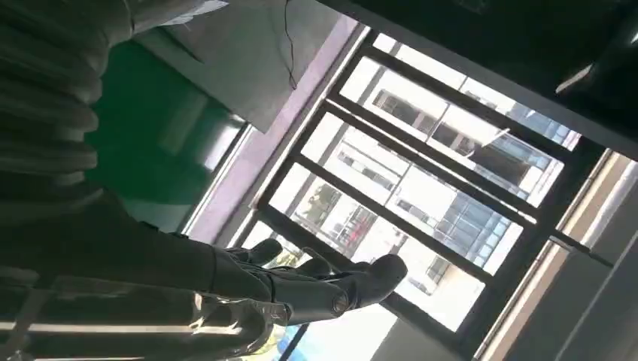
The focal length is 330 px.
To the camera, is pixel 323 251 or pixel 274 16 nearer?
pixel 274 16

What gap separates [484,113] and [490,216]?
731mm

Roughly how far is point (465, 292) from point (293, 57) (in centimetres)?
204.3

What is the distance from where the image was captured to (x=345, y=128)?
2.535m

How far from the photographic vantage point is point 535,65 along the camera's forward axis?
33.7 cm

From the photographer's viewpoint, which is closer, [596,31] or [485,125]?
[596,31]

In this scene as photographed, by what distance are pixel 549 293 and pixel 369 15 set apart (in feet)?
7.059

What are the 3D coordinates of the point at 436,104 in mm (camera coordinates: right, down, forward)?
(872, -586, 2414)

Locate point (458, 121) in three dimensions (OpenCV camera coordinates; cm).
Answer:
(101.4, -44.8, 236.3)

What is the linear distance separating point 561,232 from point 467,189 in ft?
1.985

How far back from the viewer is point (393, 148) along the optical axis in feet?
7.986

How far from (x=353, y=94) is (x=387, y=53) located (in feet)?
1.325

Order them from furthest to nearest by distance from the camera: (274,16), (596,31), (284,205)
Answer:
(284,205)
(274,16)
(596,31)

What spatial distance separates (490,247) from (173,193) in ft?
6.959

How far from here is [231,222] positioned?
246.6 cm

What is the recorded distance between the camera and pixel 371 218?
94.71 inches

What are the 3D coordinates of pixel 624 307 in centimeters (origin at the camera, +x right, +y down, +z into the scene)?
(157.8, 64.9, 167.4)

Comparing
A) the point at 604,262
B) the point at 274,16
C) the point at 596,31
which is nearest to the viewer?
the point at 596,31

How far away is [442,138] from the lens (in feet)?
7.801

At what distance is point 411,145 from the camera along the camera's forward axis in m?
2.418

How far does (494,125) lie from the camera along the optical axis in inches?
90.08

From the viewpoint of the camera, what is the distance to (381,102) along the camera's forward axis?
8.233 ft

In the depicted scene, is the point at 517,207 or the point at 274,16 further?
the point at 517,207
